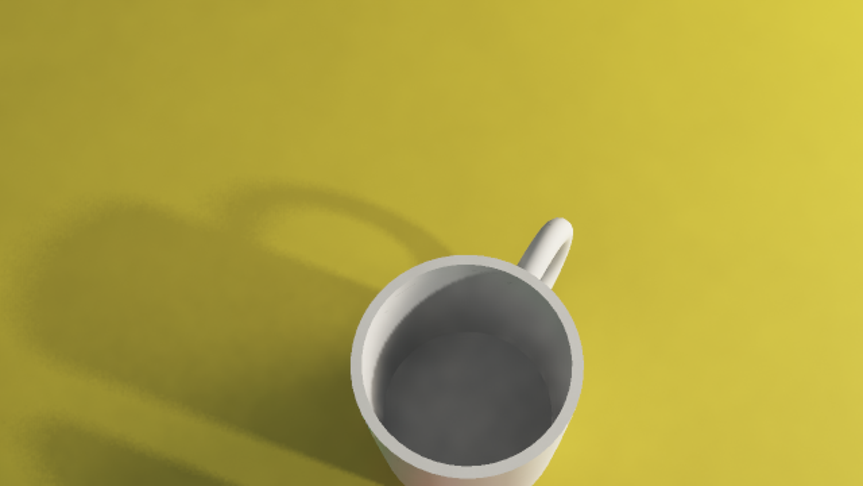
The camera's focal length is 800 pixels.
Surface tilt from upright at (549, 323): 0°
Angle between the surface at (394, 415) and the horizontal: 0°
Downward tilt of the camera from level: 63°
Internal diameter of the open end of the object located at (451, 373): 3 in
